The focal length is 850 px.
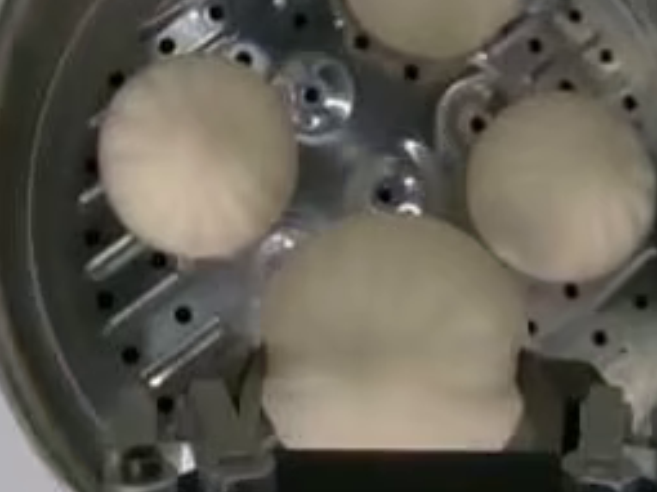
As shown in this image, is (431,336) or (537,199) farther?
(537,199)

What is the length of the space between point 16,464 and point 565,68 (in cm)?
34.5

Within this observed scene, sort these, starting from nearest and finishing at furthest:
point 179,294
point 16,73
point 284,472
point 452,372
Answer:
1. point 284,472
2. point 452,372
3. point 16,73
4. point 179,294

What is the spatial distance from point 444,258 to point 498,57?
14.0 cm

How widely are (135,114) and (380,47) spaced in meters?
0.104

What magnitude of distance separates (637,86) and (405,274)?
0.551 feet

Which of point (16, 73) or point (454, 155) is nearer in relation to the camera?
point (16, 73)

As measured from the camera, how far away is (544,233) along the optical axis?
1.031 feet

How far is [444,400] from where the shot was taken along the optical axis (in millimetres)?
235

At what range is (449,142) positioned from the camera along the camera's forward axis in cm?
34.4

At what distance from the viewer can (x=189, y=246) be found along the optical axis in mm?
309

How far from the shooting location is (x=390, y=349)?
0.776 feet

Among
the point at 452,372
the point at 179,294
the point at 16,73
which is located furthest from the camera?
the point at 179,294

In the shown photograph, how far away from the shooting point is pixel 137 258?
338 mm

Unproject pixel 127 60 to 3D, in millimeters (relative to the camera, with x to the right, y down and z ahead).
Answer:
(-83, -77, 344)

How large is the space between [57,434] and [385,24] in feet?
0.620

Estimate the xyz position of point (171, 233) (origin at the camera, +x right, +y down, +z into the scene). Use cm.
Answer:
(-5.6, -0.5, 30.6)

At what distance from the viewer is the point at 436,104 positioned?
0.345 m

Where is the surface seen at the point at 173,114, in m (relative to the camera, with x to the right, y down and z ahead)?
(-0.055, -0.047, 0.298)

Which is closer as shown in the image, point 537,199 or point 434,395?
point 434,395

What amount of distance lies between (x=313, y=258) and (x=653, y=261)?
164 millimetres

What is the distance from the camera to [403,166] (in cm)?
34.1

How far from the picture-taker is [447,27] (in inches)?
12.77
